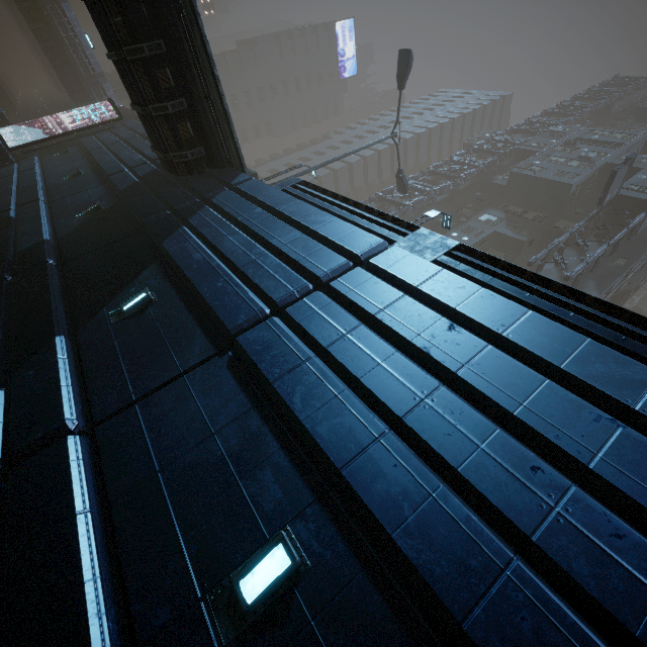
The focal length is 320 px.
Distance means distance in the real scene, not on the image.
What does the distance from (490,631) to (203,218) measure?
9.08 metres

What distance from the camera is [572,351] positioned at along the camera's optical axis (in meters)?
4.04

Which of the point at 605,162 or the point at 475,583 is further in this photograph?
the point at 605,162

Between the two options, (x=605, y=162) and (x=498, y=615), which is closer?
(x=498, y=615)

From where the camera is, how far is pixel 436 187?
33.9m

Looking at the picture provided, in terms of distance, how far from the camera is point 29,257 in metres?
8.45

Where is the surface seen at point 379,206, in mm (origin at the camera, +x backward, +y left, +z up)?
(-34969, -6065, 12622)

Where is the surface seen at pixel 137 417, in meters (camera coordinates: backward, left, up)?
(-4.58, 2.63, -1.32)

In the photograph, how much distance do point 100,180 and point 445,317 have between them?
49.2 ft

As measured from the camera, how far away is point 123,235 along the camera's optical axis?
9078mm

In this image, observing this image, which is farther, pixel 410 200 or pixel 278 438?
pixel 410 200

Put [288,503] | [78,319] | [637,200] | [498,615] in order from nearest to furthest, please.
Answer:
[498,615] < [288,503] < [78,319] < [637,200]

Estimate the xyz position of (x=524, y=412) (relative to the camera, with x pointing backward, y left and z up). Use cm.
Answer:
(-358, -222, -99)

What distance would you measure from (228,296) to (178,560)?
3934mm

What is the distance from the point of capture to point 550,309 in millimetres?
5148

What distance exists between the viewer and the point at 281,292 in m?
5.78

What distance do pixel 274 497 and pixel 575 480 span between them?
3087 mm

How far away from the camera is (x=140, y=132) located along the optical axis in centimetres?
1802

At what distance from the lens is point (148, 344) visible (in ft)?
18.5

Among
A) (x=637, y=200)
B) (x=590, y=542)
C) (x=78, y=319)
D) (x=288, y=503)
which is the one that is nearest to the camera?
(x=590, y=542)

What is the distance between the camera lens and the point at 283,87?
67625 millimetres

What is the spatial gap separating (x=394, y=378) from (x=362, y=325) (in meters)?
1.09

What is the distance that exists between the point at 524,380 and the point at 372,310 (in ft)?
7.29
